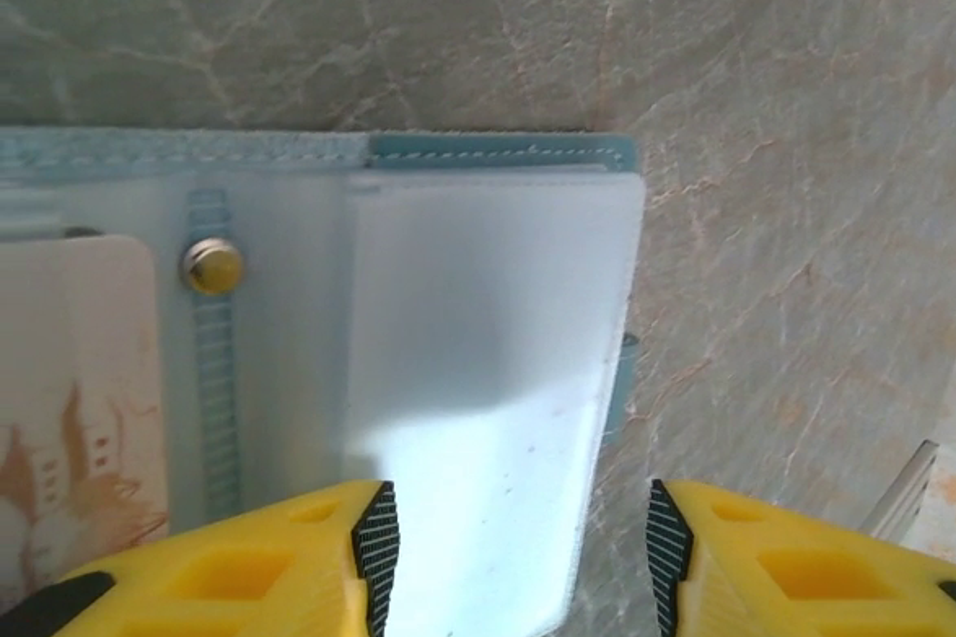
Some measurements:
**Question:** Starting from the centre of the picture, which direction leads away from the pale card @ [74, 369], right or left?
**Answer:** Right.

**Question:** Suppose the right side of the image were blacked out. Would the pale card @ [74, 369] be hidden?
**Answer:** No.

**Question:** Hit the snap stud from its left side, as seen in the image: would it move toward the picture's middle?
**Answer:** Yes.

